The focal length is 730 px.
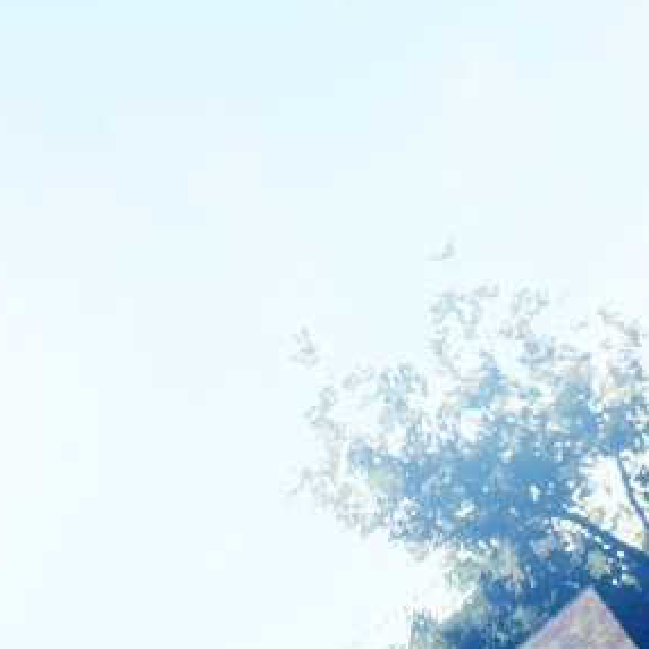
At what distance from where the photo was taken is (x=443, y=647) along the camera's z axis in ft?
228

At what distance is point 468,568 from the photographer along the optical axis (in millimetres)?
75537

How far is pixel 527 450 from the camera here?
24493 millimetres

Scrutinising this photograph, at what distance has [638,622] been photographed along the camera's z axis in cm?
6330

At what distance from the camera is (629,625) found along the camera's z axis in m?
63.4

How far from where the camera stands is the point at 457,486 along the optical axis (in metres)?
27.0

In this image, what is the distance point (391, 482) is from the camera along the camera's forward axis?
2551 centimetres

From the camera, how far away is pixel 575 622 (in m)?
35.6

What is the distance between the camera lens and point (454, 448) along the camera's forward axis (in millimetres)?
26721
